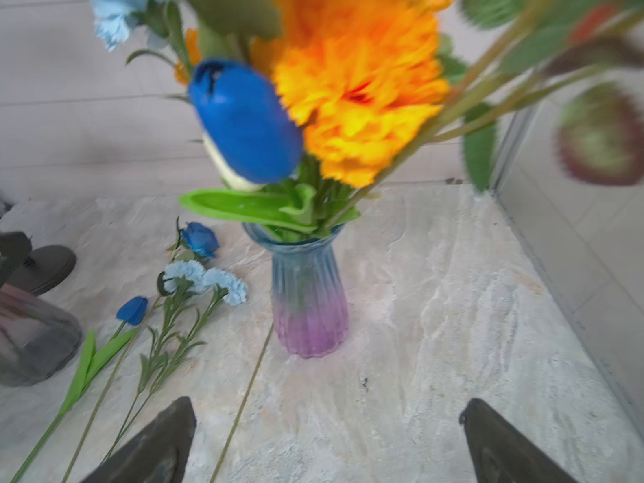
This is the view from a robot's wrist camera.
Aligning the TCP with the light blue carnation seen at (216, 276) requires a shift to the left.
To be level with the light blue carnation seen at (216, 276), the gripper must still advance thirty centimetres.
